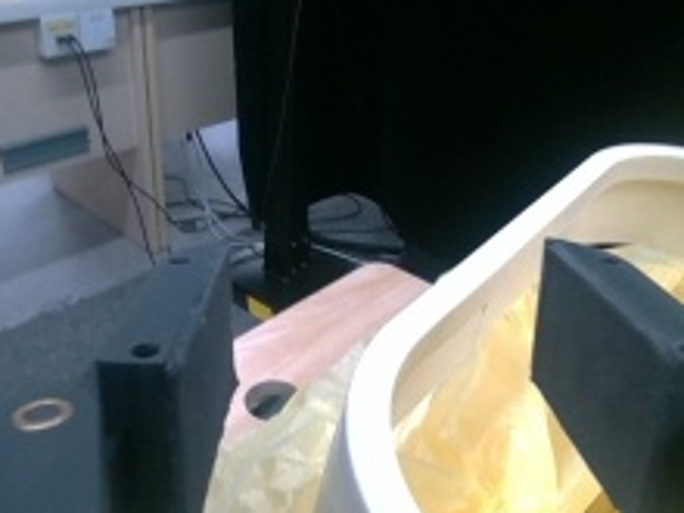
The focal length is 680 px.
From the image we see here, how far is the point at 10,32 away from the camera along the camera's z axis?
130.7 centimetres

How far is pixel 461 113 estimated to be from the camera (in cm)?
146.6

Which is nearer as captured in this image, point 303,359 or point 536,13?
point 303,359

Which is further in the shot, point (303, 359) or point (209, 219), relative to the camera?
point (209, 219)

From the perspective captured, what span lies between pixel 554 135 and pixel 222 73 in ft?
2.820

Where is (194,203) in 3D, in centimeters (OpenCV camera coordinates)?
(-44.9, -16.1, 203.4)

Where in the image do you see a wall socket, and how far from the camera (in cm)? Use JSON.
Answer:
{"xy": [76, 32], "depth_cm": 139.3}

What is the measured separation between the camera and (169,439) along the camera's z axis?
0.074 metres

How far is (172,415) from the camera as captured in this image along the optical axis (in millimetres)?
73

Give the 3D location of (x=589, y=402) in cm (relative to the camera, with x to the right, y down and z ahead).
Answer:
(3.4, 2.0, 9.4)

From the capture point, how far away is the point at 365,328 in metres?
0.663

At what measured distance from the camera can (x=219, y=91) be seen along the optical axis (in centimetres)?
175.4

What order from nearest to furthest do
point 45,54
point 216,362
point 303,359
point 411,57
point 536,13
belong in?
point 216,362 < point 303,359 < point 536,13 < point 45,54 < point 411,57

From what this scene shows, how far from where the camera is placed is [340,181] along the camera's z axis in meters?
1.733

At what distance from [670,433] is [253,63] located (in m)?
1.473

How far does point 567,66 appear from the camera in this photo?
1268mm

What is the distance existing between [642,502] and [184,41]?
1.676m

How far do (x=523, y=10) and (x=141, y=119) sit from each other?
90.2 centimetres
